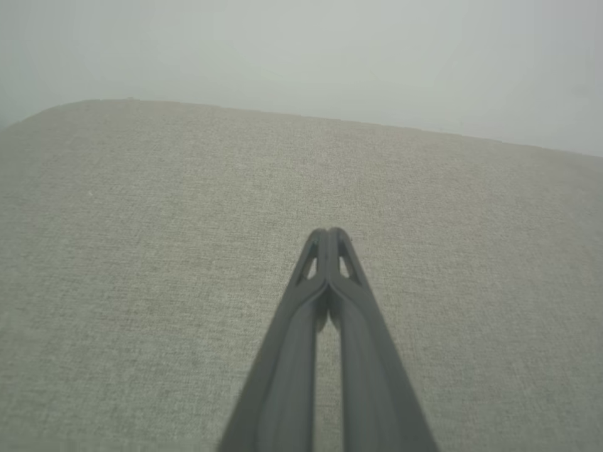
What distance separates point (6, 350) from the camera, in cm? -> Approximately 17.5 cm.
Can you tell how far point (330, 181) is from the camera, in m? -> Approximately 0.302 m.
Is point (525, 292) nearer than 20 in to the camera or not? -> Yes.
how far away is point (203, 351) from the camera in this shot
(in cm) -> Approximately 17.8 cm.
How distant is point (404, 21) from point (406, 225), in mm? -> Approximately 443 mm.
